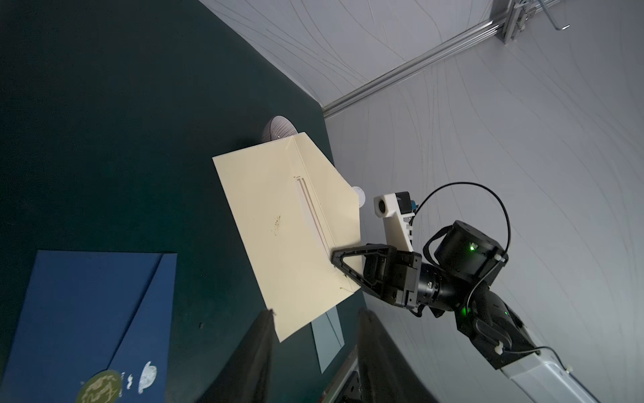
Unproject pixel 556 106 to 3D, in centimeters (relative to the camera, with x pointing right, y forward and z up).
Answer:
(59.7, 56.3, 20.3)

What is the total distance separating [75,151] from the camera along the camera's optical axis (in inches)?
8.53

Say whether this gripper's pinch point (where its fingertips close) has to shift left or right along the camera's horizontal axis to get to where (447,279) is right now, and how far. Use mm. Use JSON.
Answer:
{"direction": "right", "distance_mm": 179}

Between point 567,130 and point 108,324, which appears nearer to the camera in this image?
point 108,324

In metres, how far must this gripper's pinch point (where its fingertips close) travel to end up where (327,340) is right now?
0.461

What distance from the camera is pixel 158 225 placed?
26.2 cm

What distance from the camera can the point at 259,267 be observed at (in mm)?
253

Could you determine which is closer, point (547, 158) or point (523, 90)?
point (547, 158)

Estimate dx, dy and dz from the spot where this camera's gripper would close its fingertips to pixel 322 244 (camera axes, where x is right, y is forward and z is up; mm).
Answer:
(5, 196, -10)

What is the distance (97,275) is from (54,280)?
1.03 inches

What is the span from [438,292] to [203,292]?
0.305 metres

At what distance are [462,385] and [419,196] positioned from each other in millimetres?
489

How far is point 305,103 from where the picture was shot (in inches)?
28.08

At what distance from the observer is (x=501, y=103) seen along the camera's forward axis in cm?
61.9

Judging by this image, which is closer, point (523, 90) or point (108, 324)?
point (108, 324)

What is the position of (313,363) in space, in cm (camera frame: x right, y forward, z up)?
(-1.0, 42.9, -30.2)

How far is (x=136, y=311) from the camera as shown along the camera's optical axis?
22.4 centimetres

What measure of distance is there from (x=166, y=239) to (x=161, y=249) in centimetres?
1.2

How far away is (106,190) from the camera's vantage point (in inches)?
9.02

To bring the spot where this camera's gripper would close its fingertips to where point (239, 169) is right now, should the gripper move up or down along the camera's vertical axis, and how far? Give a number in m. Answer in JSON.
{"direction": "up", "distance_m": 0.078}

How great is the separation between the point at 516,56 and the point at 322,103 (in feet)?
1.874

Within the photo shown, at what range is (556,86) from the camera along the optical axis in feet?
1.861

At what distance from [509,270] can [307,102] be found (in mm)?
714

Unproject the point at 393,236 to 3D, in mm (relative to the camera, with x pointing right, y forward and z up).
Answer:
(108, 326, -58)

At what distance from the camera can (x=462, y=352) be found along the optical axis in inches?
24.19

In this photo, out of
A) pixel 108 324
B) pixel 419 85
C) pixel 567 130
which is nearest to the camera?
pixel 108 324

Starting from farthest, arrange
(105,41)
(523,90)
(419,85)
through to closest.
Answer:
(419,85) → (523,90) → (105,41)
